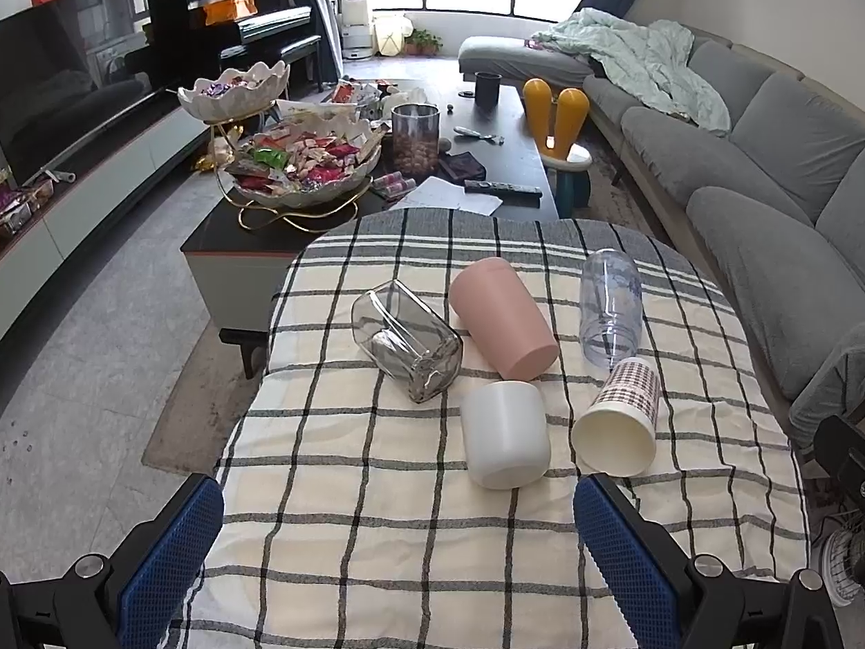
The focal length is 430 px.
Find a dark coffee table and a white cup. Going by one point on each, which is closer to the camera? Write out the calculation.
Dark coffee table: at (492, 162), depth ≈ 89.1 cm
White cup: at (507, 443), depth ≈ 29.4 cm
Depths: 29.4 < 89.1
Closer to the camera: white cup
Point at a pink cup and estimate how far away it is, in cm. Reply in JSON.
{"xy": [504, 315], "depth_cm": 36.9}
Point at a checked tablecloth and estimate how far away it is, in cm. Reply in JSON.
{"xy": [377, 550], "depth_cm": 29.4}
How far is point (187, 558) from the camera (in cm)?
8.1
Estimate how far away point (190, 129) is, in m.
1.716
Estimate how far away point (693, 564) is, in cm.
6.2
